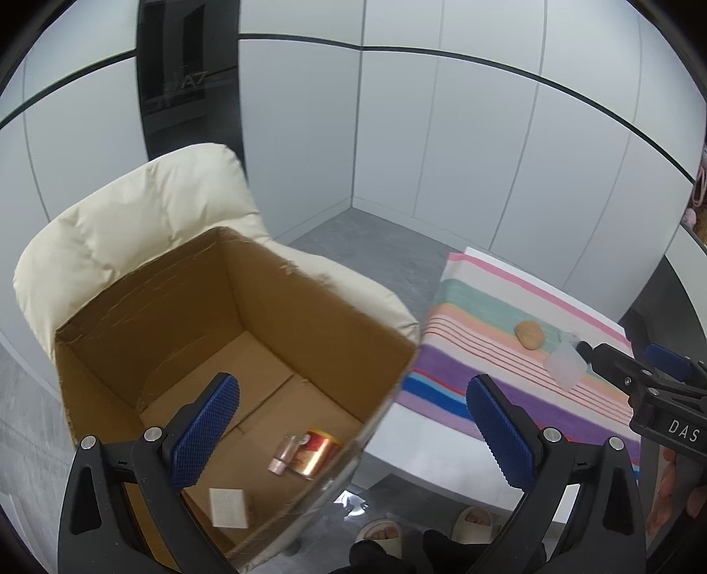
The estimated depth of pixel (365, 408) from the camera is 0.333 metres.
Looking through the camera, pixel (528, 388) is about 0.365 metres away.
Taking depth into account, pixel (247, 305) and pixel (529, 360) are 0.492 metres apart.
The distance of pixel (416, 372) from pixel (528, 388) is about 0.203 metres.
From where the picture was taken, pixel (416, 372) is about 0.384 metres away.
In this image, the depth of pixel (247, 305) is roughly 0.399 metres.
The camera depth at pixel (529, 360) is 0.405 metres.
From where the picture was taken, pixel (333, 127) is about 1.201 metres away.
